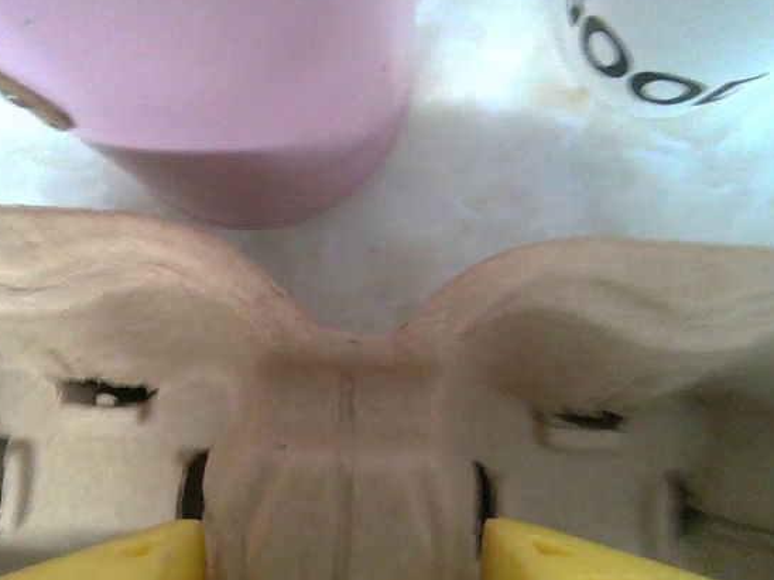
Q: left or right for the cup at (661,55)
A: Right, judging by the image.
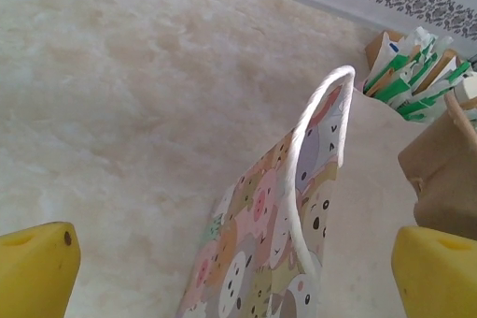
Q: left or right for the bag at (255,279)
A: Right, judging by the image.
